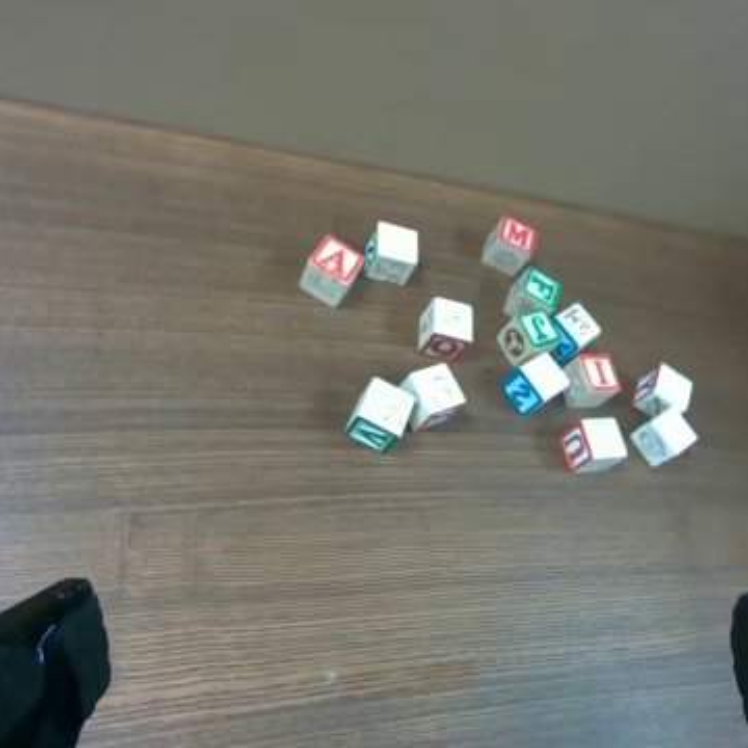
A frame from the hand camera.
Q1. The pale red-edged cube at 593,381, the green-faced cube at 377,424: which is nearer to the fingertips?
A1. The answer is the green-faced cube.

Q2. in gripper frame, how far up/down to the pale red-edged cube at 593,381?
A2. It's 5.8 inches down.

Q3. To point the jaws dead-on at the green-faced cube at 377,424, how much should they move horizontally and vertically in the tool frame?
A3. Move 1.3 inches left and 5.2 inches down.

